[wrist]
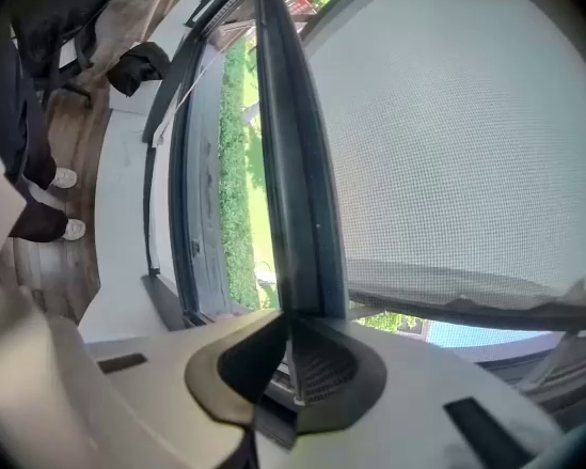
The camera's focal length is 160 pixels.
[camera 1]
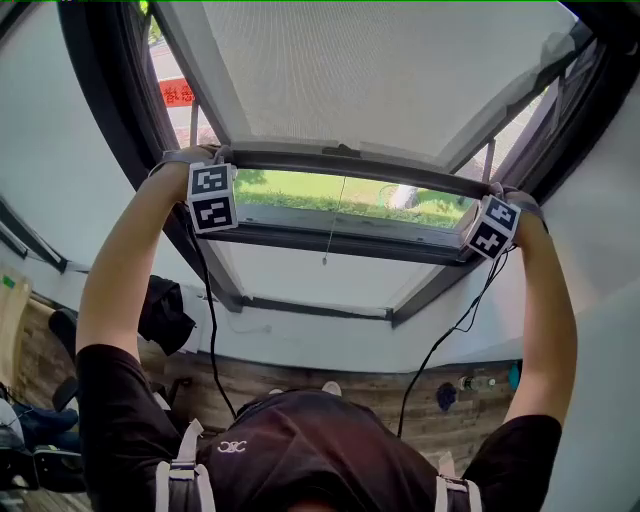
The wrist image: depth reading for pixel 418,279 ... 237 millimetres
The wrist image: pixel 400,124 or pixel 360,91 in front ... pixel 400,124
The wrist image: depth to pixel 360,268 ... 340 millimetres
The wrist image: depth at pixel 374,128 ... 275 millimetres
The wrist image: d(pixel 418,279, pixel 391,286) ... 53 millimetres
